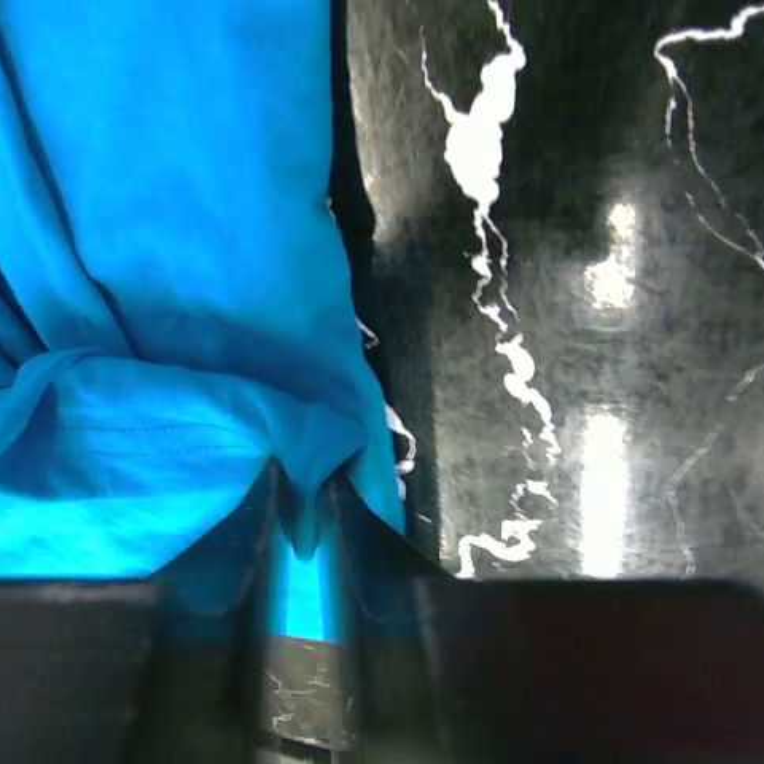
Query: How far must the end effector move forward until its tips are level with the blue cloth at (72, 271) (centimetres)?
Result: It's 3.8 cm.
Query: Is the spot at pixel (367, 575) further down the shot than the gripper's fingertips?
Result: Yes.
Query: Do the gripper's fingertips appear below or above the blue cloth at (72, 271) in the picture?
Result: The gripper's fingertips appear below the blue cloth at (72, 271) in the picture.
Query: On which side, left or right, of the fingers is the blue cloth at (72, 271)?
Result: Left, judging by the image.
